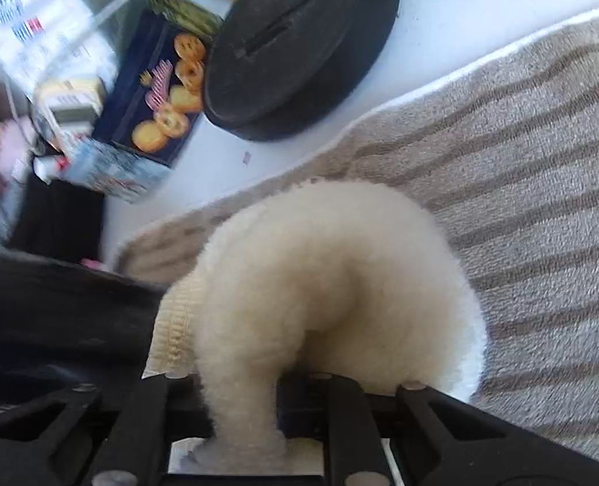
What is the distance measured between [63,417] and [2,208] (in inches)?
19.69

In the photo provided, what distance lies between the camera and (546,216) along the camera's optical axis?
0.125 meters

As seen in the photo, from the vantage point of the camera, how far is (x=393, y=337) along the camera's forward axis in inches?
3.96

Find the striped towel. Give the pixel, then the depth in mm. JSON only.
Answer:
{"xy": [555, 187], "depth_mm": 125}

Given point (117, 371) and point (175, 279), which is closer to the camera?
point (117, 371)

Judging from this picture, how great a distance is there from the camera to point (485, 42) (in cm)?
16.0

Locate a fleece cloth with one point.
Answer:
(331, 278)

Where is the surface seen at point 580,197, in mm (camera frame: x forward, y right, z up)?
(117, 93, 15)

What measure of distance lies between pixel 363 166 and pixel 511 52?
85 mm

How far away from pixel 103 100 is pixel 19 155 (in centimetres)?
26.8

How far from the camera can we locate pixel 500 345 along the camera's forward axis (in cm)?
12.6

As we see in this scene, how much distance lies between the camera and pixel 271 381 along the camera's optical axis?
0.302 feet

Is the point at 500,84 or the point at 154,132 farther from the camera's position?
the point at 154,132

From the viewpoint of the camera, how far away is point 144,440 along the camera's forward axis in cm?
6.2

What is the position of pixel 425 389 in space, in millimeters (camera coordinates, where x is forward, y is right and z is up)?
(89, 29, -32)

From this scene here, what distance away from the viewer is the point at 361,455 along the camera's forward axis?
0.063 metres

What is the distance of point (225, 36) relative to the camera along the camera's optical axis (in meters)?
0.286

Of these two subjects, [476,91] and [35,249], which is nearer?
[476,91]

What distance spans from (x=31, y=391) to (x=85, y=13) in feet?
0.823
